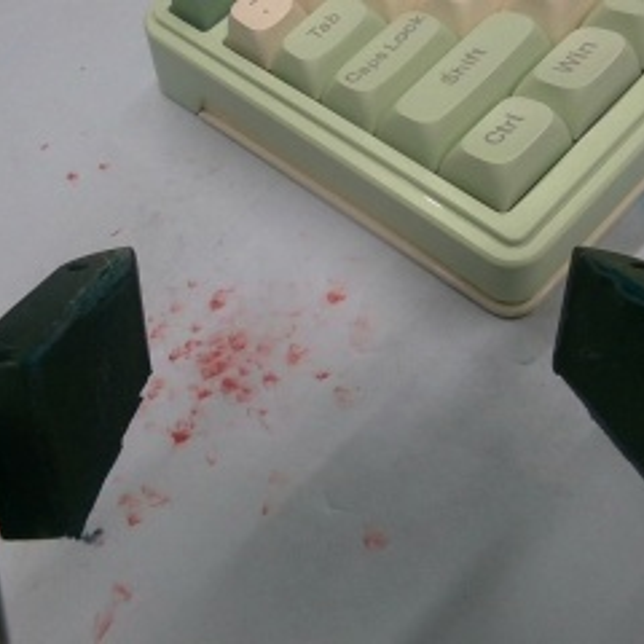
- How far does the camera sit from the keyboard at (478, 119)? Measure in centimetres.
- approximately 12.5 cm
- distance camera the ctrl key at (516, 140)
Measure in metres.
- approximately 0.116 m
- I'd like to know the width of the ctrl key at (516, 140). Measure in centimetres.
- approximately 1.6 cm
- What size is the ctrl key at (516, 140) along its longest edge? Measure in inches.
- approximately 0.9 in
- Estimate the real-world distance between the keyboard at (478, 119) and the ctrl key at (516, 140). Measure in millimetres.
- approximately 13 mm
